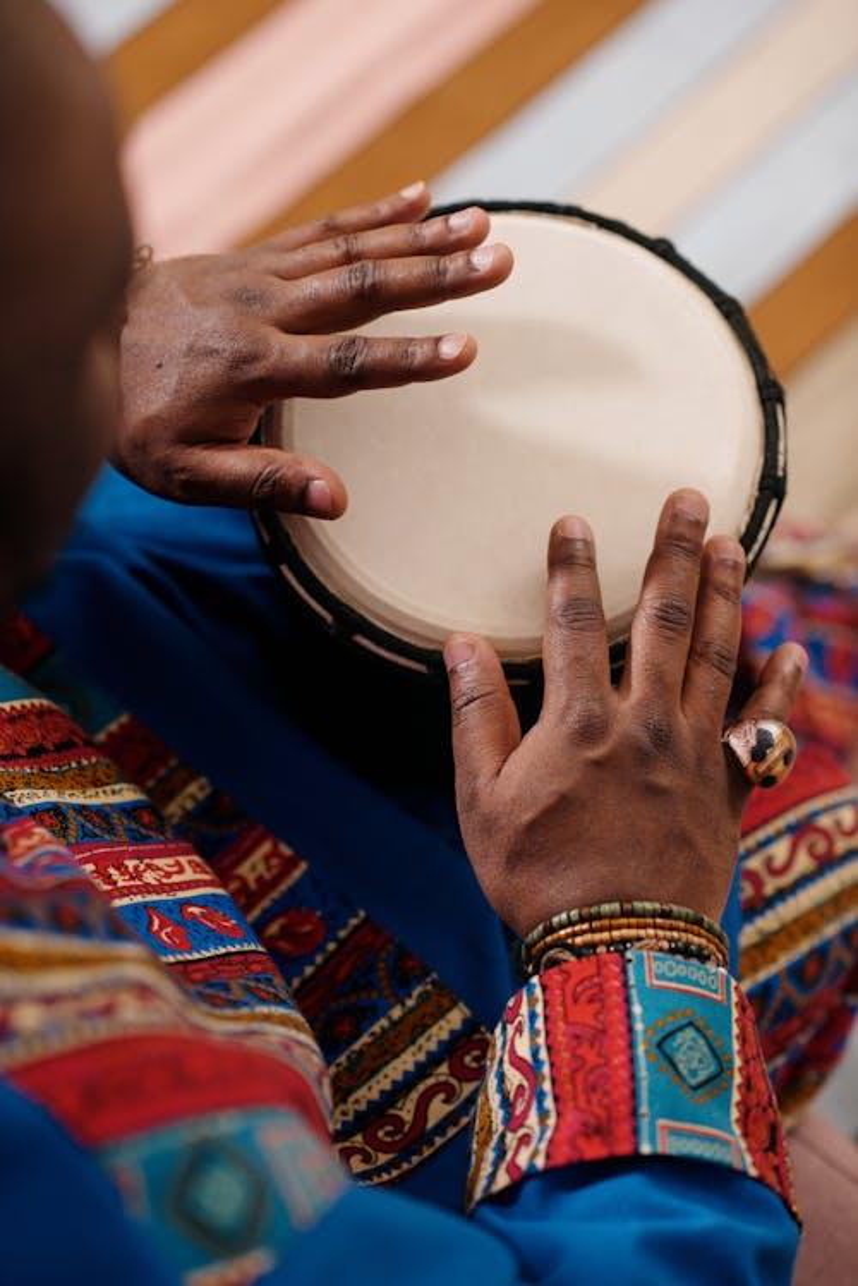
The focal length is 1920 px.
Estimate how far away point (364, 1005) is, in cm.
79.8
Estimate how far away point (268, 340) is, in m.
0.773
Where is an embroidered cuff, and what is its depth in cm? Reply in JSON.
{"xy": [627, 1075], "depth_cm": 67.7}
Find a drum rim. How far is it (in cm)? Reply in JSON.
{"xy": [750, 539], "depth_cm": 79.2}
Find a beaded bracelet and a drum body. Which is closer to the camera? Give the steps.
Beaded bracelet: pixel (623, 934), depth ≈ 70.3 cm
Drum body: pixel (536, 445), depth ≈ 79.6 cm
Comparison: 70.3 < 79.6
Closer to the camera: beaded bracelet
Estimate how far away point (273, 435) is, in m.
0.808
